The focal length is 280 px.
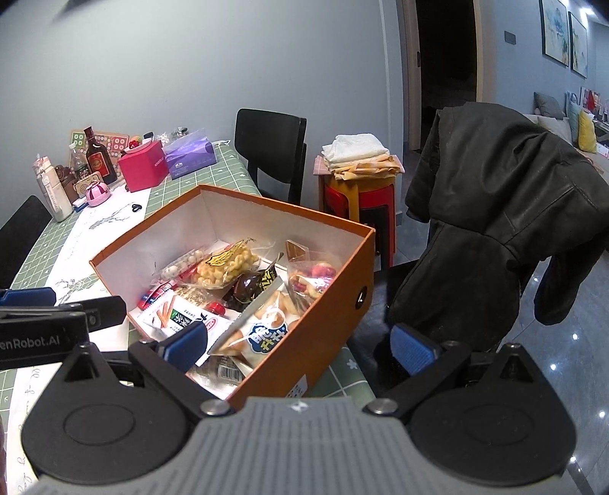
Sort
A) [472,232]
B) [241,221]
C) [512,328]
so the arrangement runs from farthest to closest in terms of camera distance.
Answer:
[512,328], [472,232], [241,221]

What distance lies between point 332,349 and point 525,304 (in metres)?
1.352

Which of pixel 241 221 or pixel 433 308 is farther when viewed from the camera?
pixel 433 308

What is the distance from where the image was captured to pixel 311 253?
33.5cm

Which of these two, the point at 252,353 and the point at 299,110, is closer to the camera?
the point at 252,353

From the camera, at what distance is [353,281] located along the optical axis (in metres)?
0.260

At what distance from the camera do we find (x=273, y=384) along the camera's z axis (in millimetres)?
194

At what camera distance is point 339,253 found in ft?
1.042

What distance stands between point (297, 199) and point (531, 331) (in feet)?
3.967

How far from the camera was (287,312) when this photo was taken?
0.271 m

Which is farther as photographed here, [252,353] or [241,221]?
[241,221]

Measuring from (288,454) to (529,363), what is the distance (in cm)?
7.5

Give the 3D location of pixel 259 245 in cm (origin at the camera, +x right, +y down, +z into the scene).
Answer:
(-6.0, -1.7, 41.5)

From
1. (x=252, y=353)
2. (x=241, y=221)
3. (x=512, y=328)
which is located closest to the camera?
(x=252, y=353)

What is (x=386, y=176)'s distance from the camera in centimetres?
97.0

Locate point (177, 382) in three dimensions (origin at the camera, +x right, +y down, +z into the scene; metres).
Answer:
(-0.032, 0.032, 0.063)

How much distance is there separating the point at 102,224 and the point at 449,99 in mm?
2943

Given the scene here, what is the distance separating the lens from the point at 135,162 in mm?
710

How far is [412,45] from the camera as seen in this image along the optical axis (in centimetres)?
196.1

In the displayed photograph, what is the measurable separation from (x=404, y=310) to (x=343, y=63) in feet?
3.445

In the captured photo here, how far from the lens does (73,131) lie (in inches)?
30.35

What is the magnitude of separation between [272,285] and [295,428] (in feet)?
0.776

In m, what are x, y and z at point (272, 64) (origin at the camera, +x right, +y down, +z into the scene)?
(-0.112, -0.759, 0.941)
